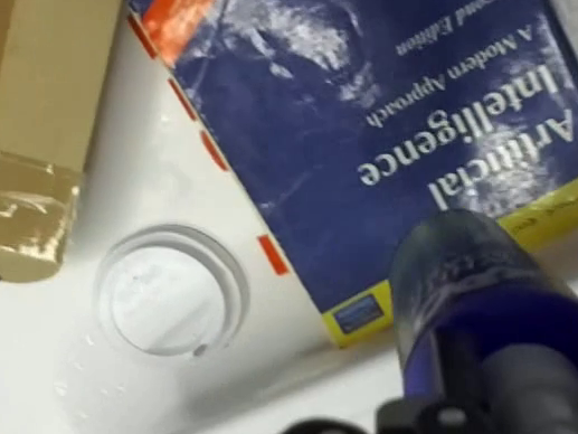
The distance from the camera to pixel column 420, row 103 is 0.422 m.
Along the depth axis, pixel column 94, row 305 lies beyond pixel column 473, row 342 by 0.353 m.
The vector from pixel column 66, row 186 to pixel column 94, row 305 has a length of 0.102 m.
